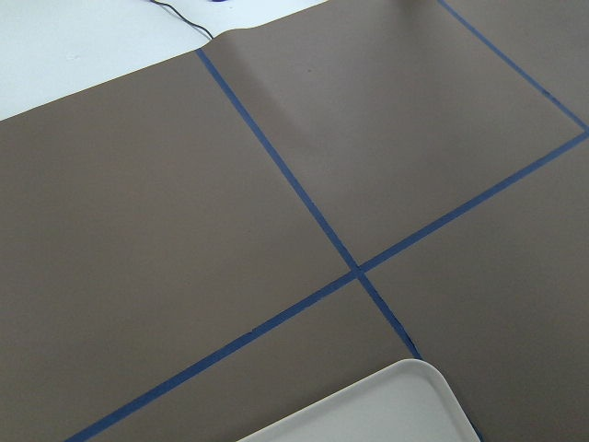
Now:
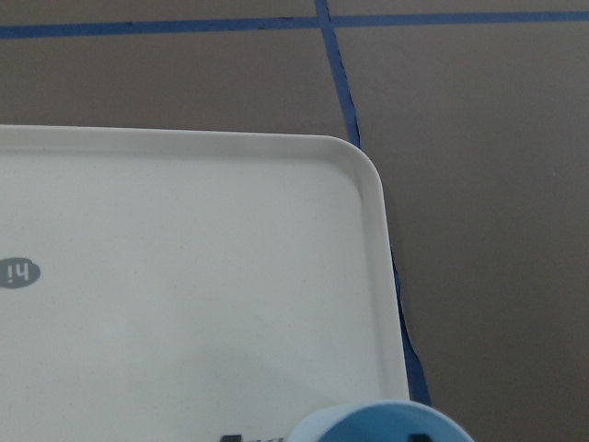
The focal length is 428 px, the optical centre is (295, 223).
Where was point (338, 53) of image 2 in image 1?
[375, 291]
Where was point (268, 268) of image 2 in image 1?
out of view
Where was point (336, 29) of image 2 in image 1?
[366, 273]
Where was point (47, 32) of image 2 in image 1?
[205, 364]
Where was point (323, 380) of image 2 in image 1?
out of view
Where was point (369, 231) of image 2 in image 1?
[449, 408]
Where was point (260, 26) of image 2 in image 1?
[322, 295]
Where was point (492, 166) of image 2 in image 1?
[498, 325]
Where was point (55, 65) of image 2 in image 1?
[221, 385]
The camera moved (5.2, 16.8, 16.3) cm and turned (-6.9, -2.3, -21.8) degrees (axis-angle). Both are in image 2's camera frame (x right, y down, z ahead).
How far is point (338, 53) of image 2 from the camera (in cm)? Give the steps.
Match in image 1: (375, 291)
Lens distortion: small
Corrected for the turn = (375, 291) rotated by (6.9, 2.3, 21.8) degrees = (370, 268)
Disparity in y = 268 − 53 = 215 px
Pixels from centre = 268 − 223 = 45 px
Depth = (focal length × move down − pixels from centre × move ahead) ÷ disparity = (428 × 16.8 − 45 × 16.3) ÷ 215 = (7190.4 − 733.5) ÷ 215 = 6456.9 ÷ 215 = 30.0 cm
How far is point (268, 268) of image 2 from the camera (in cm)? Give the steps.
Match in image 1: out of view, so can't triangulate
Depth ≈ 24.5 cm
